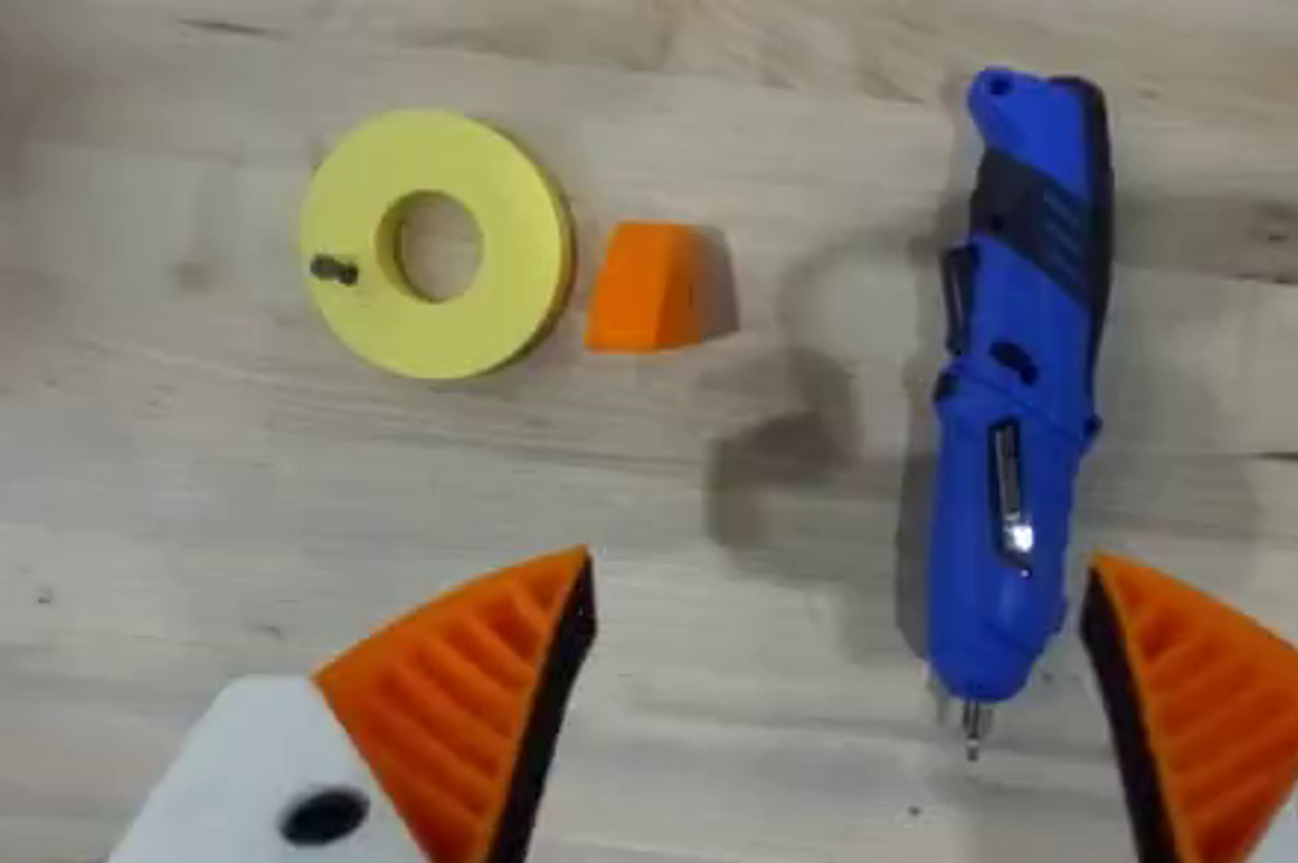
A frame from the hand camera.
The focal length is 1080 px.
Question: How wide is the blue screwdriver where the fingers would close on it? I need it in centimetres.
Answer: 5 centimeters

Question: How far would I have to move to get from the small dark screw seen at (332, 267) to the blue screwdriver seen at (1027, 267) in a straight line? I need it in centimetres.
Answer: 23 centimeters

Question: Give an estimate of the overall length of the blue screwdriver. I need it in centimetres.
Answer: 20 centimeters

